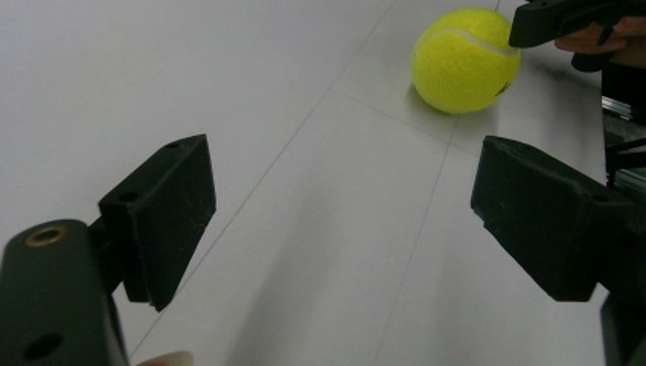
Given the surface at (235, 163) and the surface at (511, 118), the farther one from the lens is the surface at (511, 118).
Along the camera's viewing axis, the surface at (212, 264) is 15.6 cm out.
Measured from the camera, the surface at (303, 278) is 15.9 cm away.
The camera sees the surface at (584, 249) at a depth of 6.8 cm.
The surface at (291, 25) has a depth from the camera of 27.5 cm.
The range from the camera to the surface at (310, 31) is 27.4 cm.
